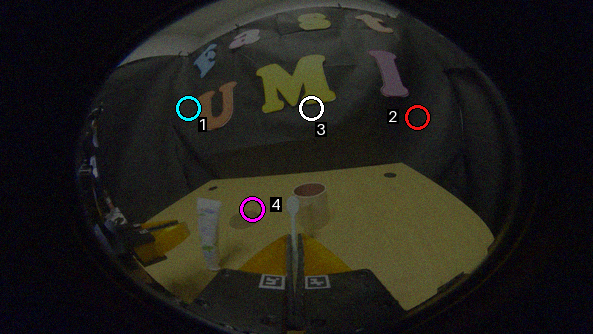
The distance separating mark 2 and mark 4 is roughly eighty-four centimetres.
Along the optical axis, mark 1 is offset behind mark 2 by seventeen centimetres.
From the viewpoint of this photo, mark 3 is fifty-nine centimetres away.
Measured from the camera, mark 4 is forty-five centimetres away.
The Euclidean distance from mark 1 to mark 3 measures seventy-six centimetres.
